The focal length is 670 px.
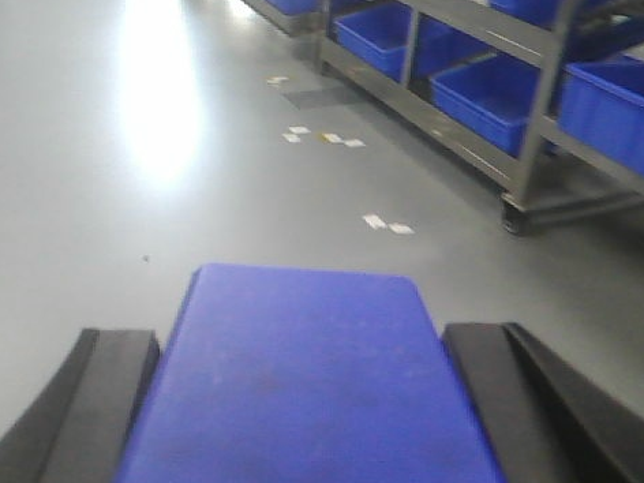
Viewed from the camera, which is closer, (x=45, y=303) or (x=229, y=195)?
(x=45, y=303)

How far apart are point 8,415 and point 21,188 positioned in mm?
880

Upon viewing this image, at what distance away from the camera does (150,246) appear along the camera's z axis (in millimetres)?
1825

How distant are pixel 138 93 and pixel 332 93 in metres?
0.818

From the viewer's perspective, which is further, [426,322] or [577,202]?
[577,202]

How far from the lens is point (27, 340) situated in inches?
58.85

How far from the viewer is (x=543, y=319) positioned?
5.679 ft

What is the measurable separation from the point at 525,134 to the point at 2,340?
4.841ft

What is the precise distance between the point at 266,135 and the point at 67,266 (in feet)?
3.255

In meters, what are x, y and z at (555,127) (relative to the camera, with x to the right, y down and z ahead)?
(0.598, -0.293, 1.736)

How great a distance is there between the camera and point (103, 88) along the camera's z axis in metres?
2.697

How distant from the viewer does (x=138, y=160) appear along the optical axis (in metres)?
2.221

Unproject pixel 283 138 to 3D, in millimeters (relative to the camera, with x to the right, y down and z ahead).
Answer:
(-143, -382, 2469)

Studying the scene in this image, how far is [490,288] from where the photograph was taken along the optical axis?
181.9 centimetres

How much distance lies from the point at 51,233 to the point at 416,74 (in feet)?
4.439

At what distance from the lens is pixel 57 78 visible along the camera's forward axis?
272.9cm

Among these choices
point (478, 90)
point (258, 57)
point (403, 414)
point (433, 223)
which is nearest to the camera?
point (403, 414)

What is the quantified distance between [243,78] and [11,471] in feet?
9.760

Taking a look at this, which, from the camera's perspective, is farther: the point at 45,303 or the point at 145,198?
the point at 145,198

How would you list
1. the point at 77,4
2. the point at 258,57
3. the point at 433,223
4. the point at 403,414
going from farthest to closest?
the point at 77,4 → the point at 258,57 → the point at 433,223 → the point at 403,414

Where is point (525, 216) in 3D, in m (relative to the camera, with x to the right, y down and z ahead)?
(0.603, -0.077, 2.021)

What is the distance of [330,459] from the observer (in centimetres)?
8.3

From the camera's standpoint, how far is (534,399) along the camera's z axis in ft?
0.331
